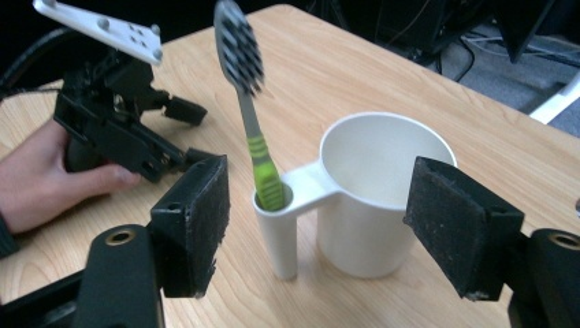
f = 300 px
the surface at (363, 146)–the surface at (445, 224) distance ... 12.9 centimeters.
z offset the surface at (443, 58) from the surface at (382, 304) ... 145.7 centimeters.
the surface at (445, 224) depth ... 8.2 centimeters.
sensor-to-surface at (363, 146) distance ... 20.8 centimeters.
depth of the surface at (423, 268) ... 22.0 centimeters.
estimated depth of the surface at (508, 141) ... 30.8 centimeters.
